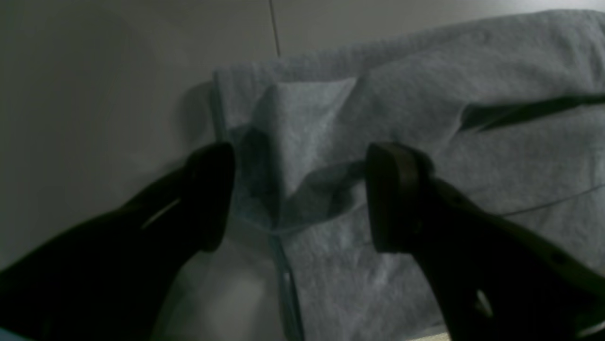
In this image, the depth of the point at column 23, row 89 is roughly 5 inches.
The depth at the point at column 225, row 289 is 6 inches.
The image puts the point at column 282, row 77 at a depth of 6 inches.
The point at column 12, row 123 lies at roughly 5 inches from the camera.
